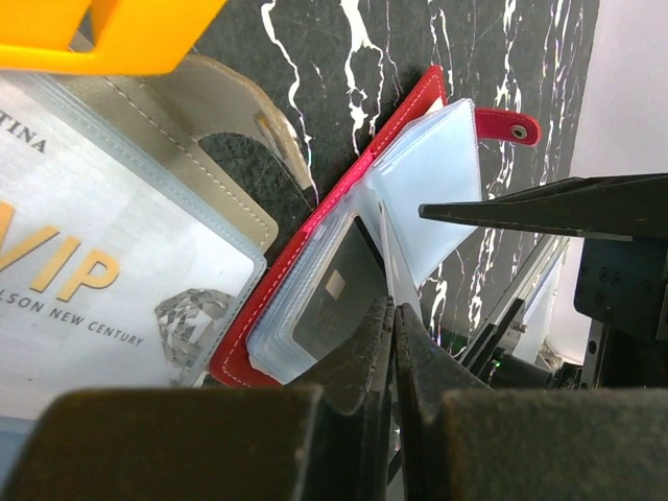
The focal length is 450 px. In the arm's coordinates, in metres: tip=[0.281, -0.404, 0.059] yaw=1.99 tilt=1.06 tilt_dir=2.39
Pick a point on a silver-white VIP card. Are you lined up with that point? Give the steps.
Silver-white VIP card: pixel (111, 276)
Where the gripper would land if lowered straight down: (318, 280)
Offset right in the image ≈ -0.064 m
Offset up in the image ≈ 0.036 m
Image right, in the arm's axes = (cos(yaw), sin(yaw)) = (cos(1.99), sin(1.99)) = (-0.407, 0.913)
Image up, in the arm's axes = (-sin(yaw), cos(yaw)) = (-0.913, -0.407)
Move = offset right * image right + offset up * image up = -0.064 * (-0.407, 0.913) + 0.036 * (-0.913, -0.407) = (-0.007, -0.073) m
New position = tip + move = (0.281, -0.404) + (-0.007, -0.073) = (0.274, -0.477) m
Length of the move = sqrt((-0.007)^2 + (-0.073)^2) = 0.073 m
Lined up (within 0.02 m)? 0.073 >= 0.02, so no
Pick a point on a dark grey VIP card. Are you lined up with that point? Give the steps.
Dark grey VIP card: pixel (351, 284)
Where the gripper would land if lowered straight down: (318, 280)
Offset right in the image ≈ 0.020 m
Offset up in the image ≈ -0.014 m
Image right, in the arm's axes = (cos(yaw), sin(yaw)) = (cos(1.99), sin(1.99)) = (-0.407, 0.913)
Image up, in the arm's axes = (-sin(yaw), cos(yaw)) = (-0.913, -0.407)
Move = offset right * image right + offset up * image up = 0.020 * (-0.407, 0.913) + (-0.014) * (-0.913, -0.407) = (0.005, 0.024) m
New position = tip + move = (0.281, -0.404) + (0.005, 0.024) = (0.286, -0.380) m
Length of the move = sqrt(0.005^2 + 0.024^2) = 0.025 m
Lined up (within 0.02 m)? 0.025 >= 0.02, so no
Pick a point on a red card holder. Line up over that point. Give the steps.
Red card holder: pixel (507, 125)
Where the gripper would land if lowered straight down: (318, 280)
Offset right in the image ≈ 0.109 m
Offset up in the image ≈ 0.036 m
Image right, in the arm's axes = (cos(yaw), sin(yaw)) = (cos(1.99), sin(1.99)) = (-0.407, 0.913)
Image up, in the arm's axes = (-sin(yaw), cos(yaw)) = (-0.913, -0.407)
Move = offset right * image right + offset up * image up = 0.109 * (-0.407, 0.913) + 0.036 * (-0.913, -0.407) = (-0.077, 0.085) m
New position = tip + move = (0.281, -0.404) + (-0.077, 0.085) = (0.204, -0.319) m
Length of the move = sqrt((-0.077)^2 + 0.085^2) = 0.115 m
Lined up already (within 0.02 m)? 0.115 >= 0.02, so no
